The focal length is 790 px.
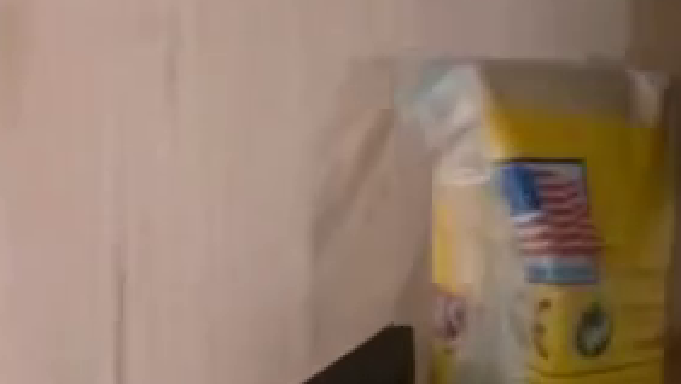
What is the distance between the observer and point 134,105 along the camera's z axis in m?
0.126

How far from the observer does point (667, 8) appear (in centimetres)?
10.3

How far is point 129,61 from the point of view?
126mm

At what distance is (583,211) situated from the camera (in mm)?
84

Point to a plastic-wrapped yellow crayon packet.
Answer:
(542, 348)

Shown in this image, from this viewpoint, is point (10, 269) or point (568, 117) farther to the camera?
point (10, 269)

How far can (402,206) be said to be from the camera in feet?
0.372

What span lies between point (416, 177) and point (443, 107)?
1.9cm

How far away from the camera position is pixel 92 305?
0.127 metres

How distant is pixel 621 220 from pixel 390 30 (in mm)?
47

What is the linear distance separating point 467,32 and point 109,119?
5.5 centimetres

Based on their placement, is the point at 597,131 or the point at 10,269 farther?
the point at 10,269

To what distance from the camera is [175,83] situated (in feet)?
0.407

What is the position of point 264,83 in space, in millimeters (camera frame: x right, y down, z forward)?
(-10, -16, 120)

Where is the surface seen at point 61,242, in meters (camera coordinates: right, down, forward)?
(-0.041, 0.008, 0.129)

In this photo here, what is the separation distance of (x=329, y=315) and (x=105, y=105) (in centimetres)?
4.6

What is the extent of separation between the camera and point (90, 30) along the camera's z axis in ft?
0.421

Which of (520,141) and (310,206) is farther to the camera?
(310,206)
